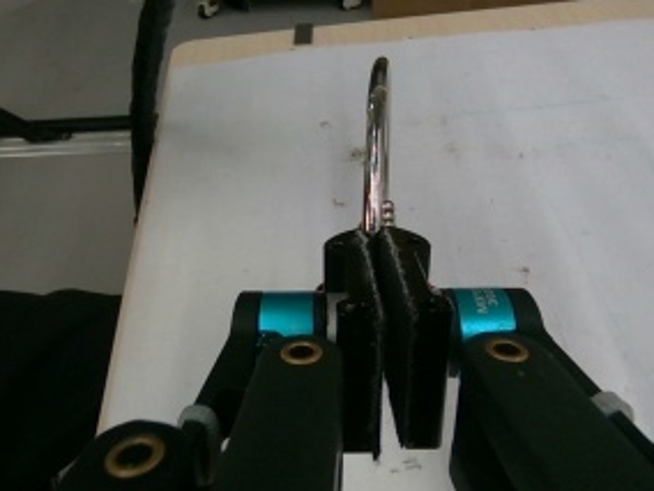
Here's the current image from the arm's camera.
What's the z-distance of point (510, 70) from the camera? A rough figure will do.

Close to 49 cm.

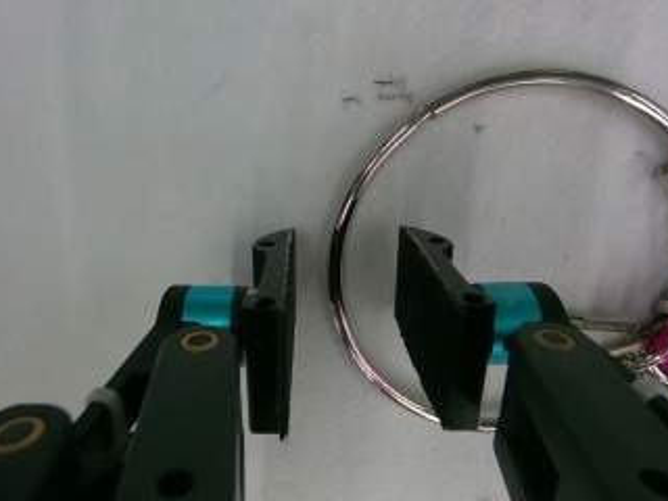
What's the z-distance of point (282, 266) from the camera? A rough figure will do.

Close to 8 cm.

